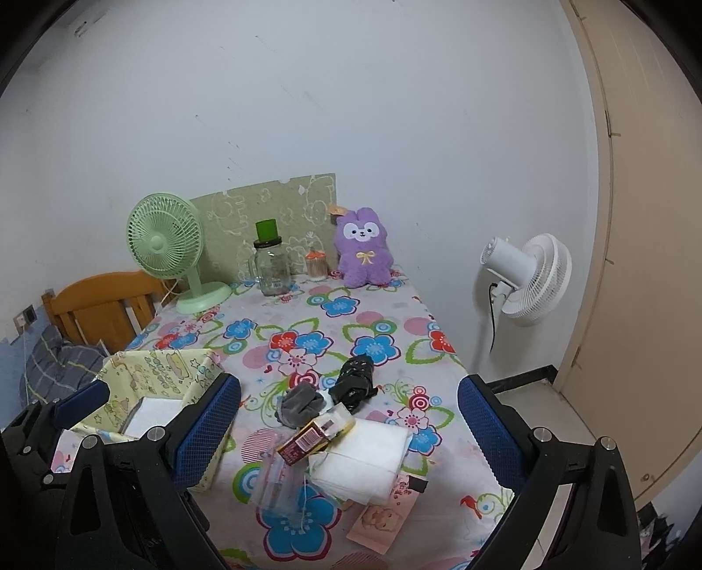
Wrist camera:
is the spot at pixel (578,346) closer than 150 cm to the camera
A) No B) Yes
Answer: B
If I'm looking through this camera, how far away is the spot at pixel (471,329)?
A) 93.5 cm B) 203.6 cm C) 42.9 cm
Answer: A
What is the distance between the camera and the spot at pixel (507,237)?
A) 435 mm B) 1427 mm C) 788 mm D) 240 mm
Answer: C
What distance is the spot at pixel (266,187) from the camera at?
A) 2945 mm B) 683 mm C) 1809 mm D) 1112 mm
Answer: B
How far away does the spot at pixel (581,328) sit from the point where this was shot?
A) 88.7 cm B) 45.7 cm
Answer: A
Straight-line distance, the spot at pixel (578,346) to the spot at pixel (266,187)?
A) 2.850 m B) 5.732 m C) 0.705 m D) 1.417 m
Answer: D
